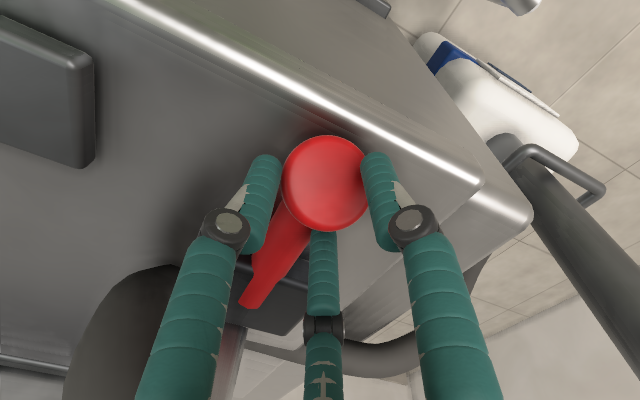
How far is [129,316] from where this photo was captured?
151mm

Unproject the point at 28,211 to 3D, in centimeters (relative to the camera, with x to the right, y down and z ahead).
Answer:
(-18.9, 0.7, 18.9)

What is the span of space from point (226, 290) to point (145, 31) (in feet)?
0.36

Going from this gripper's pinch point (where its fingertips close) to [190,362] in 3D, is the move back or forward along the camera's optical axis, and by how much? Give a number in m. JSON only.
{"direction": "back", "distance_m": 0.073}

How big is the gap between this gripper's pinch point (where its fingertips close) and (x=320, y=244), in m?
0.02

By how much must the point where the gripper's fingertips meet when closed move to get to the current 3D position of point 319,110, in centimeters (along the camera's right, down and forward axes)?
(-0.1, -4.5, 0.6)

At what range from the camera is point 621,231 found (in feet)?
4.63

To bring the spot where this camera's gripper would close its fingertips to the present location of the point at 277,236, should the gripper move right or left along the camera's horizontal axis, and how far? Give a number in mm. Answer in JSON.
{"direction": "left", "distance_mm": 24}

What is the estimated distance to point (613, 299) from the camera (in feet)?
1.07

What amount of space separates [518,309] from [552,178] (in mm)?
1871

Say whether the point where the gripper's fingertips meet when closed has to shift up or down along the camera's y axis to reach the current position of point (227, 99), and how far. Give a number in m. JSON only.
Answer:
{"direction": "up", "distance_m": 0.049}

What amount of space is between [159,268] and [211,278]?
0.540 feet

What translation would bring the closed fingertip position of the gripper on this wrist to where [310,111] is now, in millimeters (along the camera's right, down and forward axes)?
(-5, -44, 6)

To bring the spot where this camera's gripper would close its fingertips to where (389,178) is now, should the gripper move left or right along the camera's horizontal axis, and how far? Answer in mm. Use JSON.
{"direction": "right", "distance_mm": 25}

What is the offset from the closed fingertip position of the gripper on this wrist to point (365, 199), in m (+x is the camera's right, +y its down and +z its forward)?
(0.020, -0.003, 0.004)

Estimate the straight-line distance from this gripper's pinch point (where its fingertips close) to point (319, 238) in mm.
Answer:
22

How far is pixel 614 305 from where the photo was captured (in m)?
0.32

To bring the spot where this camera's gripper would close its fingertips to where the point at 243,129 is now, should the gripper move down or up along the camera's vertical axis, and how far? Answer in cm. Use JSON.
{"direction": "up", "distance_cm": 3.8}

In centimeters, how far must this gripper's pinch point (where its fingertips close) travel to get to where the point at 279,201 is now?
5.1

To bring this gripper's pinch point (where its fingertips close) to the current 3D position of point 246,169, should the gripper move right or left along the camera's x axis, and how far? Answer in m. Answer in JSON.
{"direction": "left", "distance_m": 0.041}
